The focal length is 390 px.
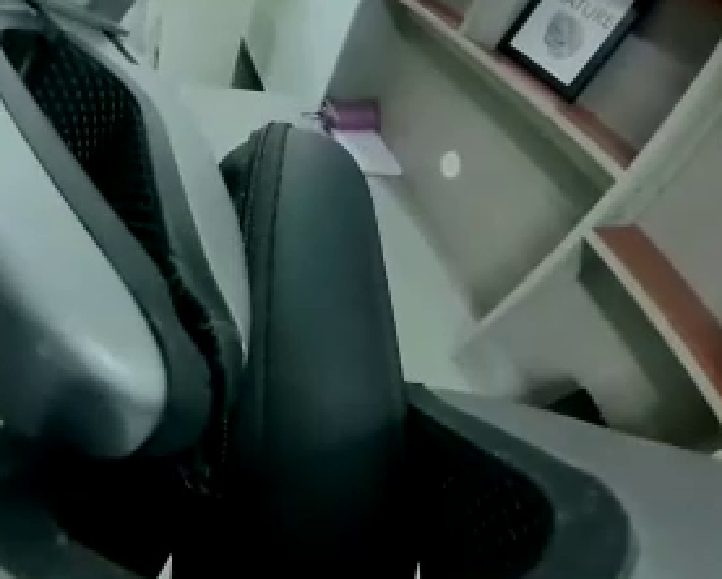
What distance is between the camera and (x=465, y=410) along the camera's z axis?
0.082 m

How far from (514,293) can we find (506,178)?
0.229m

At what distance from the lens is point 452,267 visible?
0.717m

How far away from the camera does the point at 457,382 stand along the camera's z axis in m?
0.569

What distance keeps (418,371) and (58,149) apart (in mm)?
535

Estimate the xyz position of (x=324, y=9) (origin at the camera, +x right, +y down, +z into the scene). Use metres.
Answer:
(-0.093, -0.870, 1.029)

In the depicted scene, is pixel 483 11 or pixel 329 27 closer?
pixel 483 11

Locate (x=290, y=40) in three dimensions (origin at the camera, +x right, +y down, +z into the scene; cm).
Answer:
(-24.2, -91.1, 124.2)

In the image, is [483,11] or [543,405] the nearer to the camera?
[483,11]

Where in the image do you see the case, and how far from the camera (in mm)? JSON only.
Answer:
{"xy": [298, 418], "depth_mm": 69}

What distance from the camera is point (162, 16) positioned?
0.946m

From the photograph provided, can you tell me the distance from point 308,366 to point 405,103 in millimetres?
838

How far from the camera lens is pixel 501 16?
476 mm

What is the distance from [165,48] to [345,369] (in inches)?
55.34

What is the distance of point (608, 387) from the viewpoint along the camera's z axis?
51.1 cm

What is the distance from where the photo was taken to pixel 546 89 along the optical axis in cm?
45.5

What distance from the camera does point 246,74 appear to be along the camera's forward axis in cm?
162.9

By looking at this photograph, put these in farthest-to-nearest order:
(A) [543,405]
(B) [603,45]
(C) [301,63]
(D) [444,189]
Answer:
(C) [301,63] → (D) [444,189] → (A) [543,405] → (B) [603,45]
